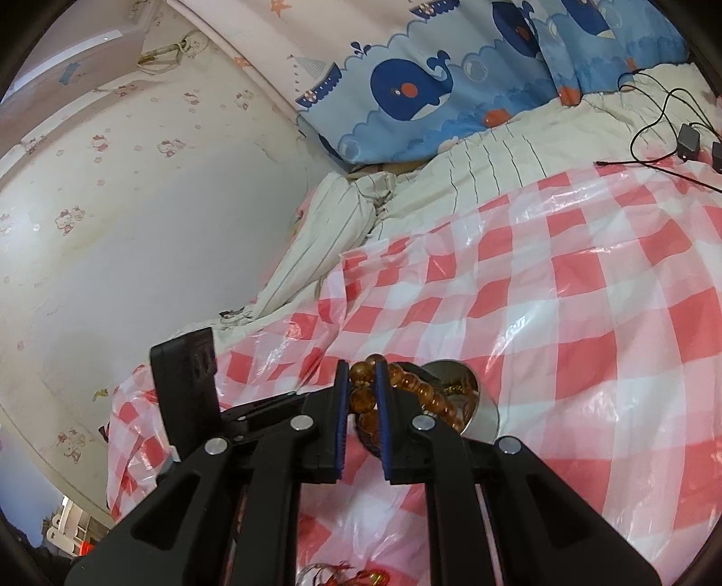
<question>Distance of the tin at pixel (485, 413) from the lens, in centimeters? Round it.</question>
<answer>18 cm</answer>
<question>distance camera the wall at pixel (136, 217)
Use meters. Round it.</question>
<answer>0.74 m</answer>
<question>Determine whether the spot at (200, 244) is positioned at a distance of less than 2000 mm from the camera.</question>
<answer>yes</answer>
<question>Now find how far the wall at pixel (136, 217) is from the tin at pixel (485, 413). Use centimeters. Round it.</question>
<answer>116 cm</answer>
